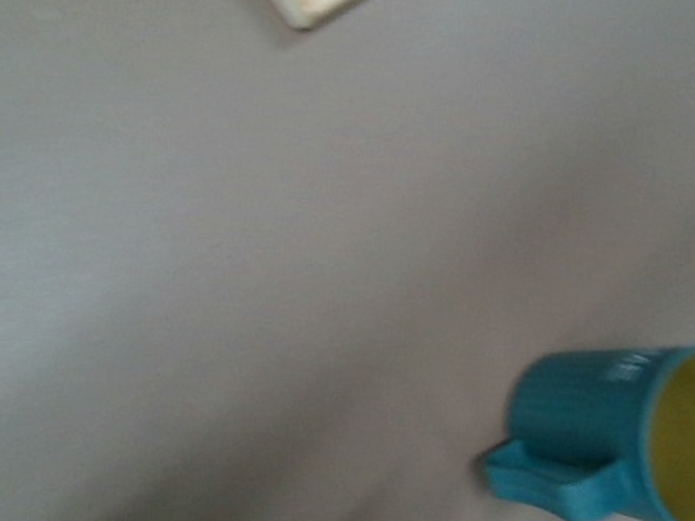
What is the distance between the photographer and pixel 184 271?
27.9 centimetres

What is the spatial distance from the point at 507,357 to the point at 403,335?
0.062 m

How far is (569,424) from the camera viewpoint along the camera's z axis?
0.946 ft

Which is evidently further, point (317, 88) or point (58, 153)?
point (317, 88)

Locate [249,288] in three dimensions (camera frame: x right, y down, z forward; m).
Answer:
(-0.042, 0.012, 0.288)

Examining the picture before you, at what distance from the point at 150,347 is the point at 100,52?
122 millimetres

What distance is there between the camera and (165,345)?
271mm

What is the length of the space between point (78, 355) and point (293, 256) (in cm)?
9.7

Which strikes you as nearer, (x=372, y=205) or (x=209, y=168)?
(x=209, y=168)

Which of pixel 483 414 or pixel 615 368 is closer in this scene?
pixel 615 368

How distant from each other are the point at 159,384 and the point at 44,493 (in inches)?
2.23

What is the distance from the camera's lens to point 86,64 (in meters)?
0.276

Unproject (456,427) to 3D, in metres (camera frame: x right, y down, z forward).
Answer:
(0.054, 0.083, 0.317)

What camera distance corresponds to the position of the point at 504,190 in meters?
0.347

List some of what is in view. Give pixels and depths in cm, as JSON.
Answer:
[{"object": "table", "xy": [153, 276], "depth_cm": 27.4}, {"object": "cup", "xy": [641, 437], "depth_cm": 24.9}]

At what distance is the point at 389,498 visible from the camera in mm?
298

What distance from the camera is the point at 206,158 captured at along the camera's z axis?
11.37 inches

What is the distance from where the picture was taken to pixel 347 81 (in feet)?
1.050
